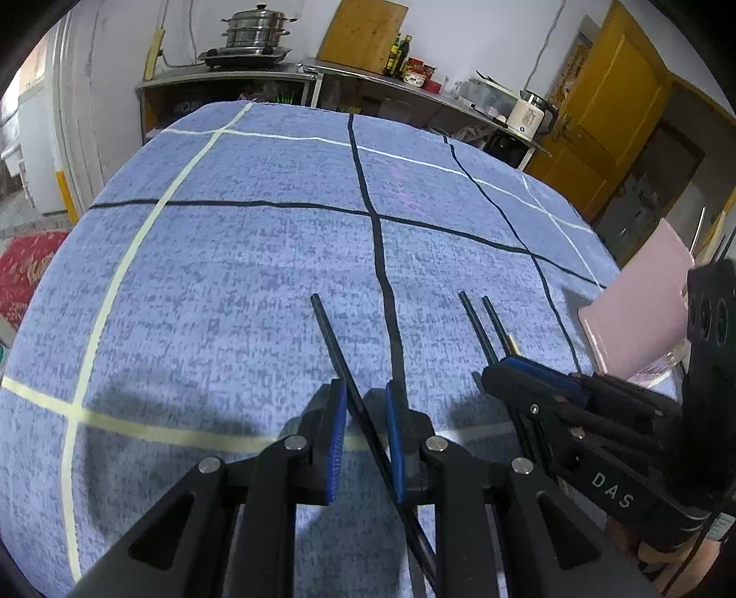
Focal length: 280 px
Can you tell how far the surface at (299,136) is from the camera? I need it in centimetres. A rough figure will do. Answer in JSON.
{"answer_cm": 27}
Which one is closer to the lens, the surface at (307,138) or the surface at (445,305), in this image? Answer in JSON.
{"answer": "surface at (445,305)"}
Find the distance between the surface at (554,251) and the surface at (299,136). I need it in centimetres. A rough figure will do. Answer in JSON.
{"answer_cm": 33}
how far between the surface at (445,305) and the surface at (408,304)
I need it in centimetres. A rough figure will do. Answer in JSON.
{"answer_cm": 3}
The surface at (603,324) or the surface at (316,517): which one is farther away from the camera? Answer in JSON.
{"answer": "surface at (603,324)"}
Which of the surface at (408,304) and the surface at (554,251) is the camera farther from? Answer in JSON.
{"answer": "surface at (554,251)"}
